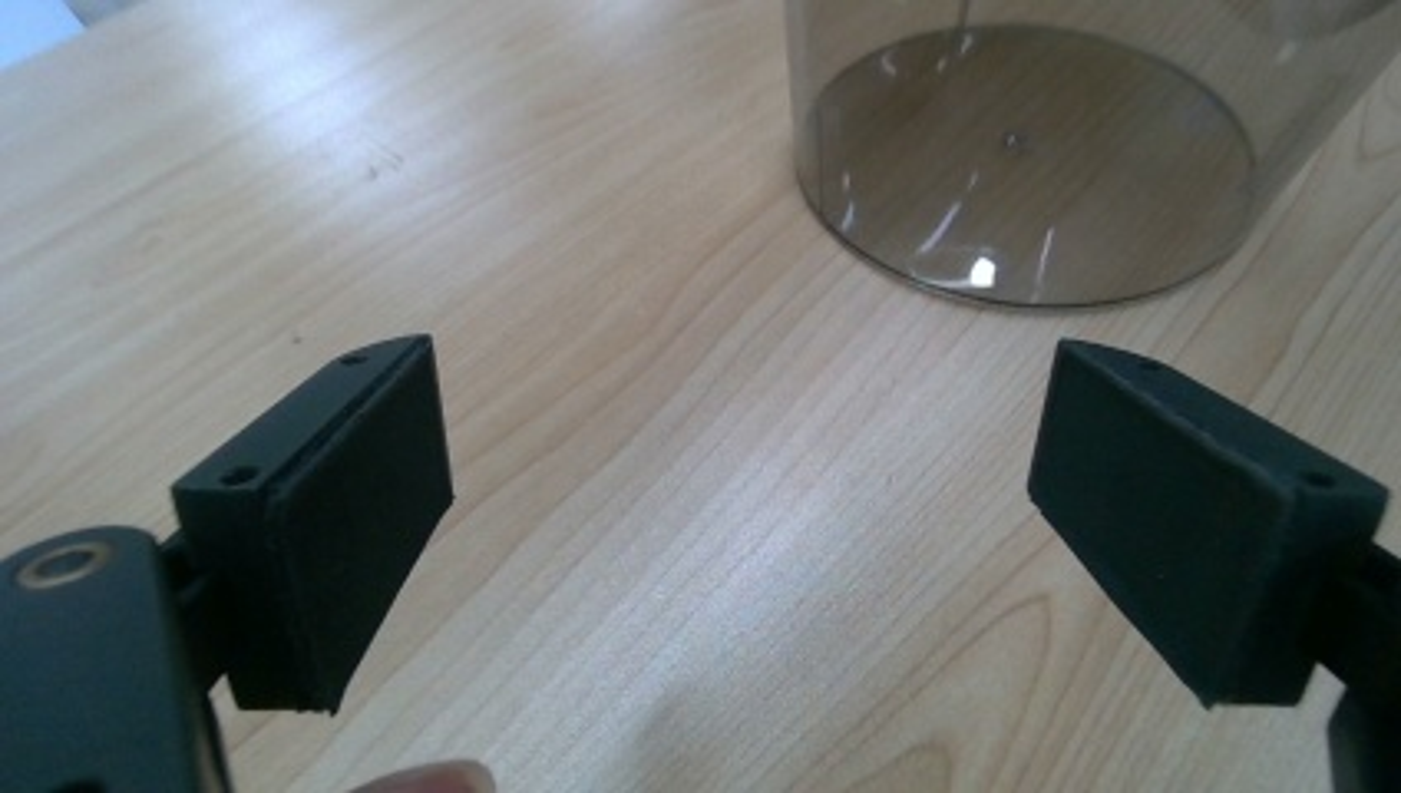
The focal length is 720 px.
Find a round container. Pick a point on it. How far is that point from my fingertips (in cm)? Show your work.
Where the fingertips would meet: at (731, 365), depth ≈ 10.8 cm
Round container: at (1052, 147), depth ≈ 23.4 cm
Ahead = object depth − fingertip depth = 23.4 − 10.8 = 12.6 cm
Right of the fingertips ≈ 11.1 cm
Down from the fingertips ≈ -7.8 cm
Total distance = √(ahead² + right² + down²) = √(12.6² + 11.1² + (-7.8)²) = 18.5 cm
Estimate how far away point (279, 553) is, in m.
0.066
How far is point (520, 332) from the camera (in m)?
0.217
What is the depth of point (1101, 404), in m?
0.088
